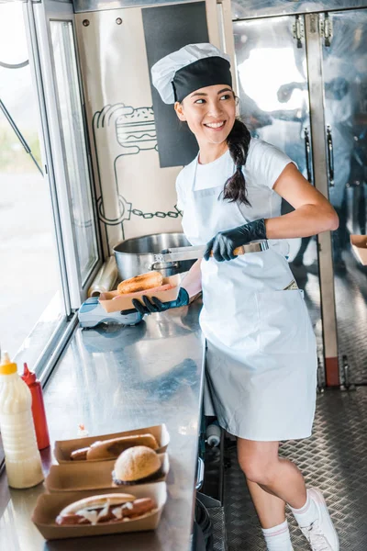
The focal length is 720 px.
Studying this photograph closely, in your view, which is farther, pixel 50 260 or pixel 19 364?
pixel 50 260

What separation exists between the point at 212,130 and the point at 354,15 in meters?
1.86

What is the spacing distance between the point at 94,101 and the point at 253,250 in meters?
1.49

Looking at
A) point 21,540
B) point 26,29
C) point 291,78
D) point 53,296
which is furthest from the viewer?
point 291,78

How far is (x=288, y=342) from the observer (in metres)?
2.29

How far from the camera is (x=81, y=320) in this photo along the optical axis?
8.96 feet

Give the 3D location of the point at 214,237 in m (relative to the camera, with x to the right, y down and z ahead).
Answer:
(0.10, -0.12, 2.28)

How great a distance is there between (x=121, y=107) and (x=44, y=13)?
29.5 inches

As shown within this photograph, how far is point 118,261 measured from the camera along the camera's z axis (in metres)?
3.10

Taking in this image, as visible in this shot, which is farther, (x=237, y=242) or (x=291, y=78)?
(x=291, y=78)

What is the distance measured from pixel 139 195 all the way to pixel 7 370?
1946 mm

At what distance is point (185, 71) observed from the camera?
7.73 ft

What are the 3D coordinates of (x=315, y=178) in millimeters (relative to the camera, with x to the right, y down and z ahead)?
(724, -532, 3934)

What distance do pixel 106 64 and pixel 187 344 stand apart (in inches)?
59.4

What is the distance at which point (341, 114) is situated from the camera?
3889mm

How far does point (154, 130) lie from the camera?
338cm

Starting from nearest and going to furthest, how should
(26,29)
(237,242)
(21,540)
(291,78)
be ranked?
(21,540)
(237,242)
(26,29)
(291,78)

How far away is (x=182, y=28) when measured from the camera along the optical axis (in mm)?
3277

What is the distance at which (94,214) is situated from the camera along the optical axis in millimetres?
3434

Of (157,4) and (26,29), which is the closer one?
(26,29)

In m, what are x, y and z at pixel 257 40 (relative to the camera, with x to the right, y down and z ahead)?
(0.39, -1.24, 3.78)

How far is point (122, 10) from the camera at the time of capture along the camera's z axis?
3271mm

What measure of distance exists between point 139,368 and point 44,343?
0.48 m
